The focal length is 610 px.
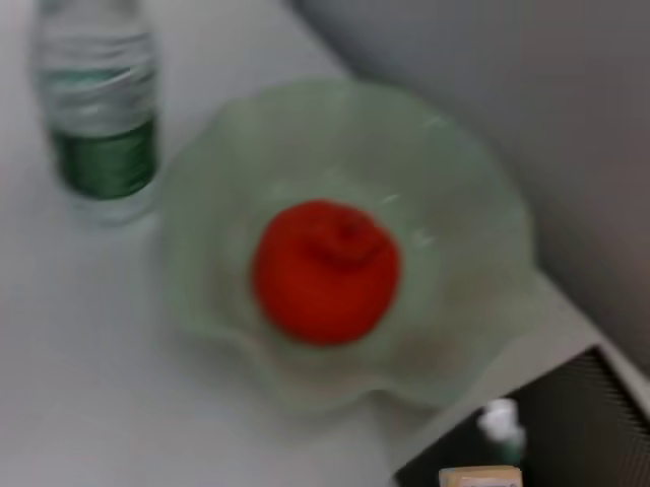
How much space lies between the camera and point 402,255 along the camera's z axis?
40.6 cm

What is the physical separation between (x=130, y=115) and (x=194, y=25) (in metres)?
0.202

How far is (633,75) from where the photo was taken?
0.340 metres

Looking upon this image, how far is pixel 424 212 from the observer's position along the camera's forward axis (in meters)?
0.417

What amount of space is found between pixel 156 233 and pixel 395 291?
15.0cm

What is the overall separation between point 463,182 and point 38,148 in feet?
0.894

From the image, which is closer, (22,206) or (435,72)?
(22,206)

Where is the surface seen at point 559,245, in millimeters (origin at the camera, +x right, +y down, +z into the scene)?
(163, 0, 443)

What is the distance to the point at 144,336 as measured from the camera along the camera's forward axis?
34.5 cm

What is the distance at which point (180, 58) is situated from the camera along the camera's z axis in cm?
45.4

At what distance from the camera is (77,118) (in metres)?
0.293

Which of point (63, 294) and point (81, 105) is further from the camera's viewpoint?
point (63, 294)

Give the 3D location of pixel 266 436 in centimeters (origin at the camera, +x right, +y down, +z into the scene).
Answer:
(-3.5, 10.3, 33.0)

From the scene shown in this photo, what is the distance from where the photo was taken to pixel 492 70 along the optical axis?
16.07 inches

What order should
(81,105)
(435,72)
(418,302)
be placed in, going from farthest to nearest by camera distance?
(435,72) → (418,302) → (81,105)

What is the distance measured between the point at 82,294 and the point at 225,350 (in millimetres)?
87

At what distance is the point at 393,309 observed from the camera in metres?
0.384

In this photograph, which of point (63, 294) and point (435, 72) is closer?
point (63, 294)

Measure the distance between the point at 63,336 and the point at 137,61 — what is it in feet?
0.509

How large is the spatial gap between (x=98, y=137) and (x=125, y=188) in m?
0.045

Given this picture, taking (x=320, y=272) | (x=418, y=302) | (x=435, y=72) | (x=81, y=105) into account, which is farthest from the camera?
(x=435, y=72)

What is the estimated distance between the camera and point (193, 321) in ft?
1.112

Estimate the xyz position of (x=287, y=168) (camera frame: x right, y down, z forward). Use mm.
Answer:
(-29, -50, 405)
